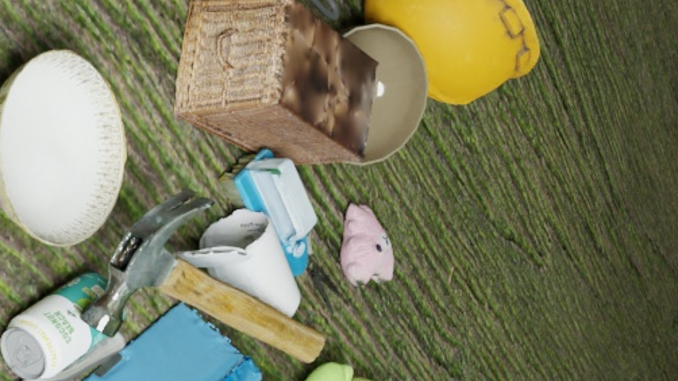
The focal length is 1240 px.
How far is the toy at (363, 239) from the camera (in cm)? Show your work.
Edge pixels: (360, 204), (360, 284)
Actual size across the line of sight ≈ 9.1 cm
Size in pixels = 284 - 204 = 80 px
Depth = focal length × actual size / size in pixels = 1240 × 9.1 / 80 = 141.1 cm
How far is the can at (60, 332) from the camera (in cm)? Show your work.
Edge pixels: (0, 351), (106, 284)
Actual size across the line of sight ≈ 10.0 cm
Size in pixels = √((106 - 0)² + (351 - 284)²) = 125 px
Depth = focal length × actual size / size in pixels = 1240 × 10.0 / 125 = 99.2 cm
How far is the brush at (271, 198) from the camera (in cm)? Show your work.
Edge pixels: (232, 172), (305, 271)
Actual size across the line of sight ≈ 12.1 cm
Size in pixels = √((305 - 232)² + (271 - 172)²) = 123 px
Depth = focal length × actual size / size in pixels = 1240 × 12.1 / 123 = 122.0 cm
